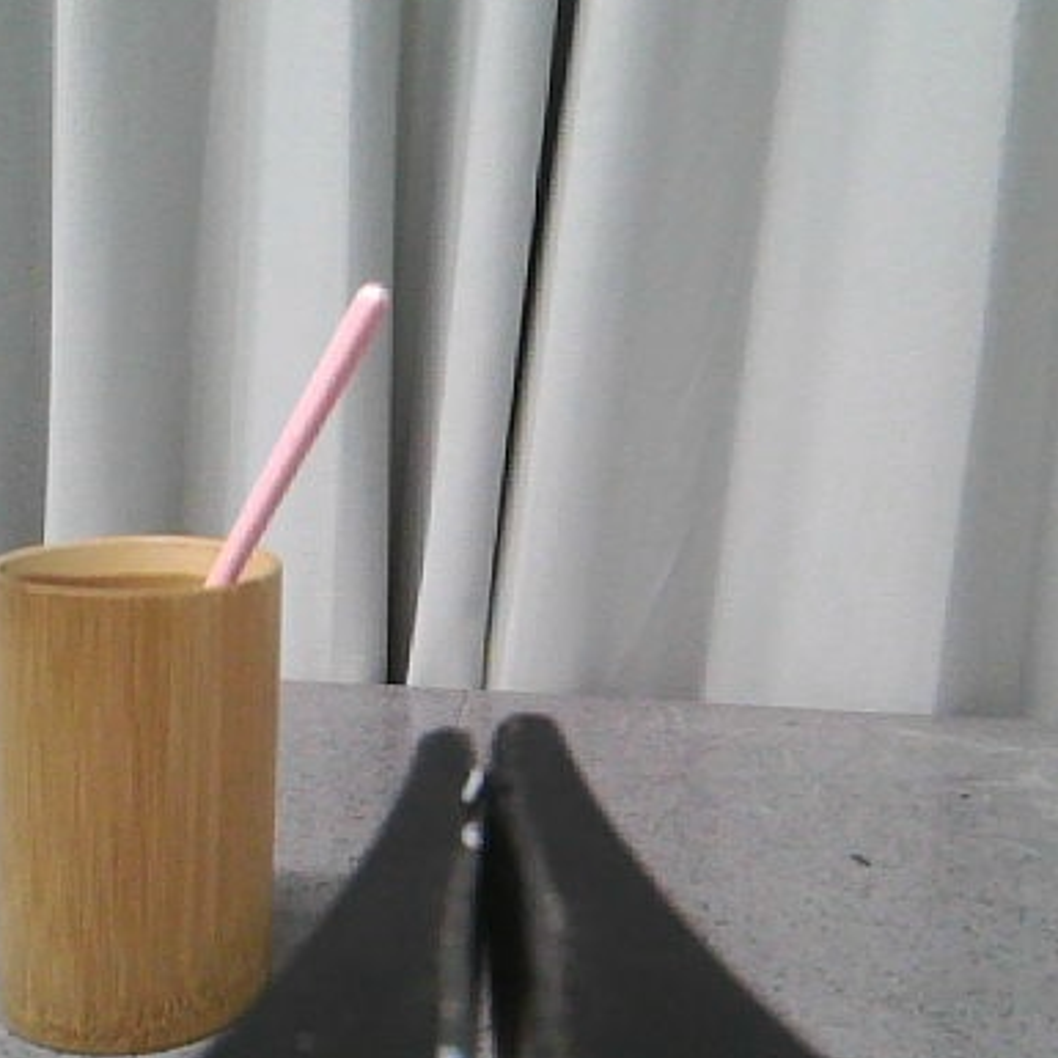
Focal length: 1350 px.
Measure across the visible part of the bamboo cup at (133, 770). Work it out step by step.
Physical size ≈ 15.0 cm
Edges: (133, 537), (133, 1051)
Size in the image = 1051 − 537 = 514 px
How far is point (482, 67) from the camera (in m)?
0.683
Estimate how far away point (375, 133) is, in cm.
69.4
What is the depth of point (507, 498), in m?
0.726
